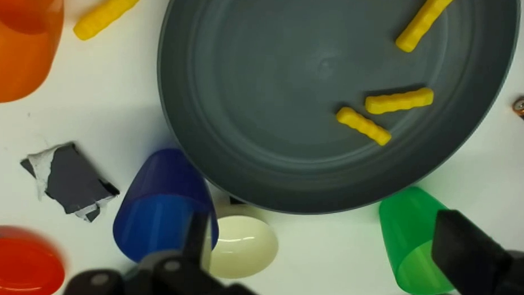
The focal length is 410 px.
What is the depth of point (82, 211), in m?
0.378
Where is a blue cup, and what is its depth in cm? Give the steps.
Position in the image: (144, 218)
Opposite edges: (118, 212), (209, 194)
Span in pixels = √((209 - 118)² + (212 - 194)²) = 93 px
Real span ≈ 6.7 cm
Distance from the camera = focal length × real span / span in pixels = 410 × 6.7 / 93 = 29.5 cm
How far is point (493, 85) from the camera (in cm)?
31.2
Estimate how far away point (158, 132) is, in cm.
34.6
